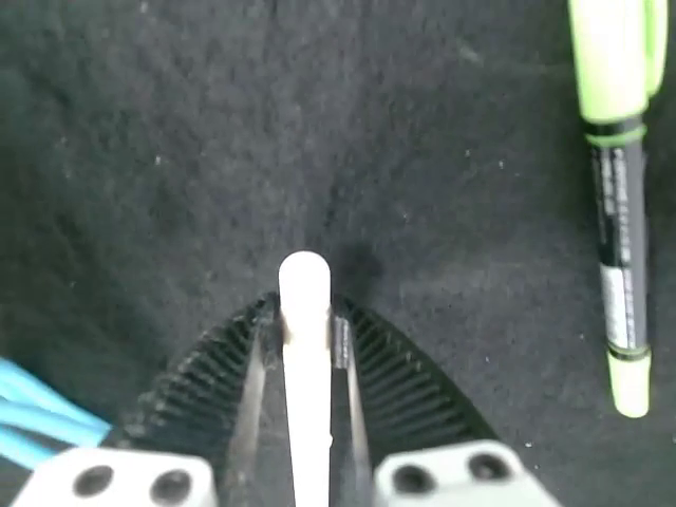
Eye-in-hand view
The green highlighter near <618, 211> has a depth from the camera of 11 centimeters.
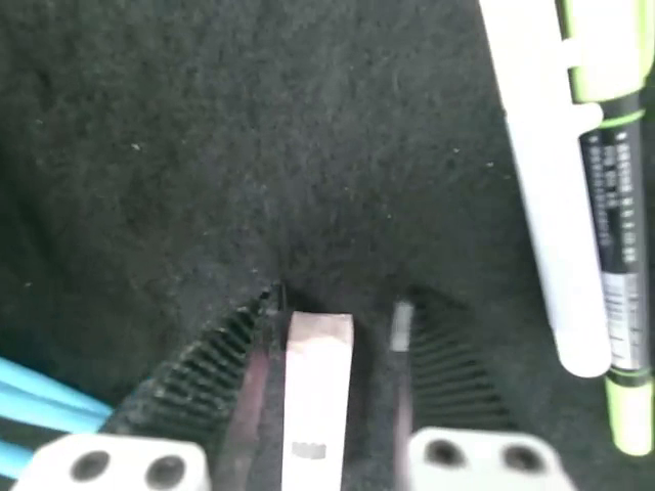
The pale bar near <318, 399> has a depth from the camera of 12 centimeters.
